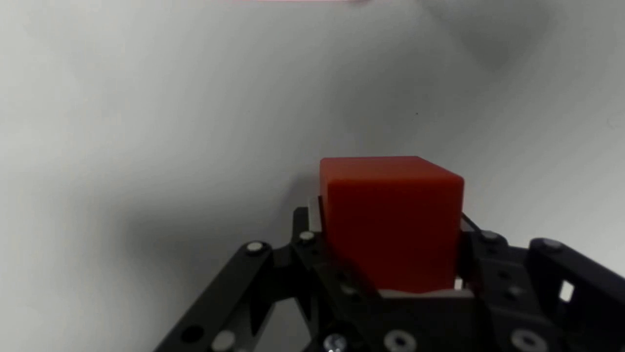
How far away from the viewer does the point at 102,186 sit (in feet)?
0.73

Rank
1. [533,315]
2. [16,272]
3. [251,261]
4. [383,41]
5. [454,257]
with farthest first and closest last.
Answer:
[16,272]
[383,41]
[454,257]
[251,261]
[533,315]

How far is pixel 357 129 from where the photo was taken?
0.704 ft

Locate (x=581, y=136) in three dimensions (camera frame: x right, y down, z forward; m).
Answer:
(0.175, -0.025, 0.214)

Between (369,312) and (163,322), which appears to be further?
(163,322)

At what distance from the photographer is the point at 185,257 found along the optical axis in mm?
231

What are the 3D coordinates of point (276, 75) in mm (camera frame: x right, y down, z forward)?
(-19, -63, 209)

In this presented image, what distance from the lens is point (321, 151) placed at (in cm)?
21.7

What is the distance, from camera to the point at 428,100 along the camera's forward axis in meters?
0.21

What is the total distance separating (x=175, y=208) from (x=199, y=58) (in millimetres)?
99

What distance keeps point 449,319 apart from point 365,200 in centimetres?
5.3

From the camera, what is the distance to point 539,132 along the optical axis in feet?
0.70

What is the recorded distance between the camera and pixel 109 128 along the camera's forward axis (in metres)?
0.22

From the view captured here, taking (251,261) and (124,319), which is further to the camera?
(124,319)

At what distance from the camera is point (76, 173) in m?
0.22

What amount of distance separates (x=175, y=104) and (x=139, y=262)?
112 millimetres

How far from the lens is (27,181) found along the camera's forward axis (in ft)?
0.73

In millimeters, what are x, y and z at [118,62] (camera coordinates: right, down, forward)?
(-118, -70, 209)

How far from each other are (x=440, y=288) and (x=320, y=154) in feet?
0.36

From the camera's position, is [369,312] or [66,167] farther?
[66,167]

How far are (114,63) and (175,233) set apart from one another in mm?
115

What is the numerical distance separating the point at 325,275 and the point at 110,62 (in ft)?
0.64

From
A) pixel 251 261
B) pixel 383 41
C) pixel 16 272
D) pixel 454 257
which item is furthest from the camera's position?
pixel 16 272
